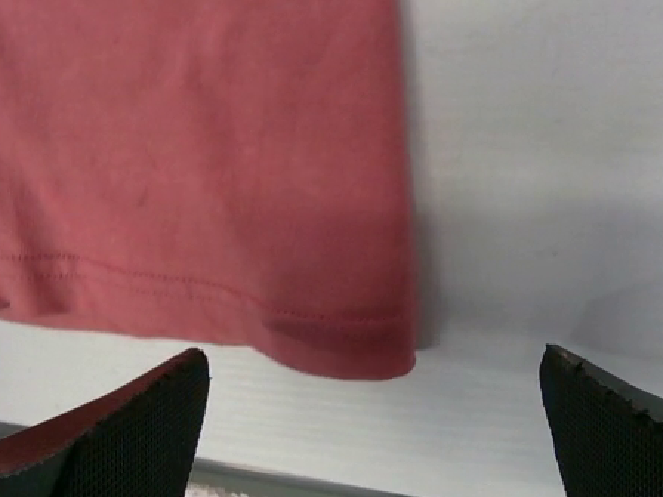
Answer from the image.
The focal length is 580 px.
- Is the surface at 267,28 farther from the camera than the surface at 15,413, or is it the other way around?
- the surface at 15,413
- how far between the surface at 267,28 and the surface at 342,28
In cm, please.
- approx. 1.9 cm
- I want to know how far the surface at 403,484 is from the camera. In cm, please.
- approx. 19.7 cm
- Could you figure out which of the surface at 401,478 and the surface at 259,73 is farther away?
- the surface at 401,478
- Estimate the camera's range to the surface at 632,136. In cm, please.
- approx. 12.6 cm
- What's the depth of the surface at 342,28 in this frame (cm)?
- approx. 13.7 cm
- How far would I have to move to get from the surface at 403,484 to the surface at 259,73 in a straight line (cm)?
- approx. 14.1 cm
